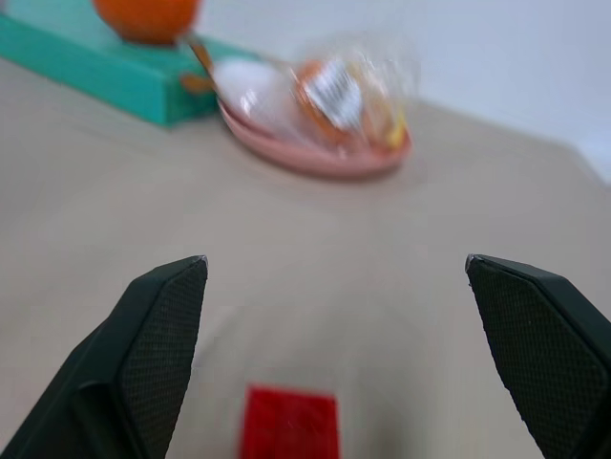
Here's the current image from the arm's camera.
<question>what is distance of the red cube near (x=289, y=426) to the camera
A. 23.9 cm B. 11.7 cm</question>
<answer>B</answer>
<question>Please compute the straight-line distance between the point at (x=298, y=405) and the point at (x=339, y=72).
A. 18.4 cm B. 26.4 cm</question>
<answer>B</answer>
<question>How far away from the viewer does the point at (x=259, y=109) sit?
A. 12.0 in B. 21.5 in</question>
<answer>A</answer>
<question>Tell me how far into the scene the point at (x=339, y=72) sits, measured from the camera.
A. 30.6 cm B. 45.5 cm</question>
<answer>A</answer>
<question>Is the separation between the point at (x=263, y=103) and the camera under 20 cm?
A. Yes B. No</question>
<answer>B</answer>
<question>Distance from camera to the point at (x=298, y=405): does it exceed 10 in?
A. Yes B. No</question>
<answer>B</answer>
